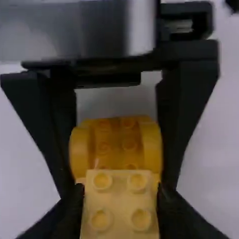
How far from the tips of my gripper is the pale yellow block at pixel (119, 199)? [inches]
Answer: about 0.3 in
